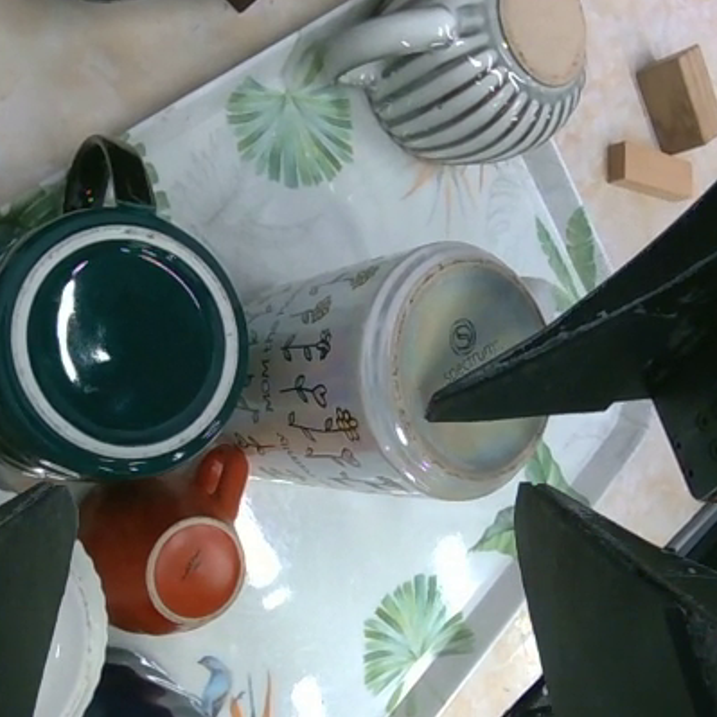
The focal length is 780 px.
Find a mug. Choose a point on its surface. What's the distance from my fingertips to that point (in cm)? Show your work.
Where the fingertips would meet: at (291, 505), depth ≈ 14.9 cm
Mug: at (466, 58), depth ≈ 33.3 cm
Forward = object depth − fingertip depth = 33.3 − 14.9 = 18.4 cm
Right of the fingertips ≈ 7.5 cm
Down from the fingertips ≈ -16.8 cm
Straight-line distance = √(forward² + right² + down²) = √(18.4² + 7.5² + (-16.8)²) = 26.0 cm
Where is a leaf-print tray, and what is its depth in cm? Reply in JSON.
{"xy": [327, 669], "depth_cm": 36.7}
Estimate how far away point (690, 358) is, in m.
0.24
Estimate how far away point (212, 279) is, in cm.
24.2
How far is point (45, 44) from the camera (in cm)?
30.7
